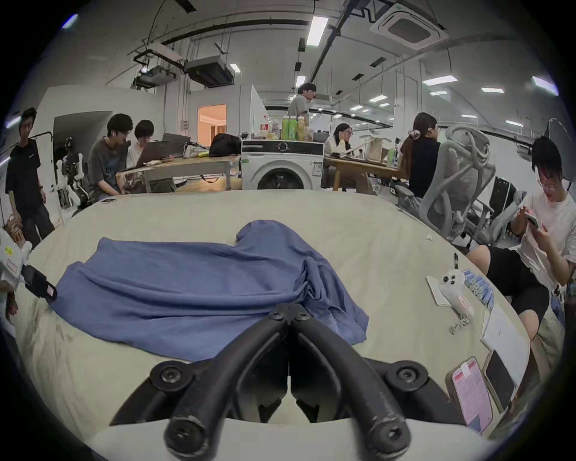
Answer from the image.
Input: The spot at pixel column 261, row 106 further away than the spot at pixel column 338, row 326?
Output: yes
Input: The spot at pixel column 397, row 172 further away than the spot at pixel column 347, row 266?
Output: yes
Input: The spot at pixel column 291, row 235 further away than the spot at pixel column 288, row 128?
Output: no
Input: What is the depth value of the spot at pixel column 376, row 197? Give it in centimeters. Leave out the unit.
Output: 92.0
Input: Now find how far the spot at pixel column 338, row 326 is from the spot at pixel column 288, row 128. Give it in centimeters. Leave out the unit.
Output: 117.5
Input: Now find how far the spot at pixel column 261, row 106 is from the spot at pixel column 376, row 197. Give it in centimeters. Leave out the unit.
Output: 739.4
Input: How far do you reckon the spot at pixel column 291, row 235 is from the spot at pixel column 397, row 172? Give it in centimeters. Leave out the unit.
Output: 122.0
